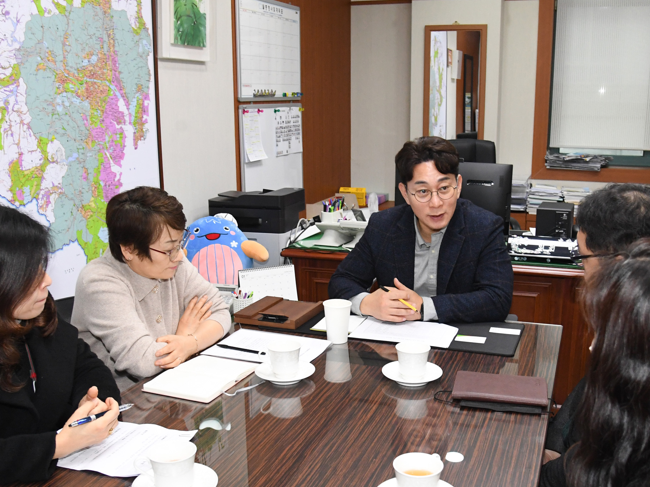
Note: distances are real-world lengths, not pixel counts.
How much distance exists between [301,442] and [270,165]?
3.05m

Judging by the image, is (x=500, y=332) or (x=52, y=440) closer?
(x=52, y=440)

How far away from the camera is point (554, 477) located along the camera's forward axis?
159cm

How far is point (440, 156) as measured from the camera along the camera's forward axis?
2.40 m

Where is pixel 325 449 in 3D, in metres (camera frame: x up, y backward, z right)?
(-0.42, -1.37, 0.00)

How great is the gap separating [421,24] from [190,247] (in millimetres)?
3078

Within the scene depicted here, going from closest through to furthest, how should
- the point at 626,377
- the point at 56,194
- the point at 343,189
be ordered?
the point at 626,377
the point at 56,194
the point at 343,189

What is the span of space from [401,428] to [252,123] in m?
2.88

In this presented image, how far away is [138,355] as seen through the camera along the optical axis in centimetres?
183

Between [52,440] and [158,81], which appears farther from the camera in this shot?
[158,81]

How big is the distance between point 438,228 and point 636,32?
375 centimetres

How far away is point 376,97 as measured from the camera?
5.82 metres

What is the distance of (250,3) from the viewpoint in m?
3.98

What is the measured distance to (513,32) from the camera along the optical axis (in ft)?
17.9

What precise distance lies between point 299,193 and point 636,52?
126 inches

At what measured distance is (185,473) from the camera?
120 cm

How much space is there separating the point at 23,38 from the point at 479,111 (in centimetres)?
367

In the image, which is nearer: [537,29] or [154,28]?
[154,28]

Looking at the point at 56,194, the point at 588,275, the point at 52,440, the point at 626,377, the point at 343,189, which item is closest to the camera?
the point at 626,377

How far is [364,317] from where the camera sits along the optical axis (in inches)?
88.2

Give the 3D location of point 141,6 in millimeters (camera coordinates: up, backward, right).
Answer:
(1020, -3069, -786)

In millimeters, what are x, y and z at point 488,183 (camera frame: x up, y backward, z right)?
(297, -3393, 816)

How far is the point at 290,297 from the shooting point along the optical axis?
8.86ft
